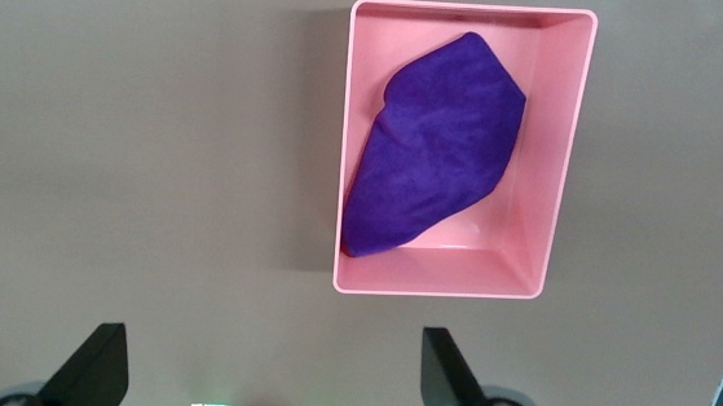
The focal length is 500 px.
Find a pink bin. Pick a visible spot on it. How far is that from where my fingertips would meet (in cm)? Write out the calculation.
Where the fingertips would meet: at (279, 336), depth ≈ 16.4 cm
Pink bin: at (488, 250), depth ≈ 66.4 cm
Forward = object depth - fingertip depth = 66.4 - 16.4 = 50.0 cm
Right of the fingertips ≈ 24.5 cm
Down from the fingertips ≈ 6.7 cm
Total distance = sqrt(forward^2 + right^2 + down^2) = sqrt(50.0^2 + 24.5^2 + 6.7^2) = 56.1 cm
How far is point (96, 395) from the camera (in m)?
0.129
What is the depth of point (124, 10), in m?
0.569
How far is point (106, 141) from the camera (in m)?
0.614
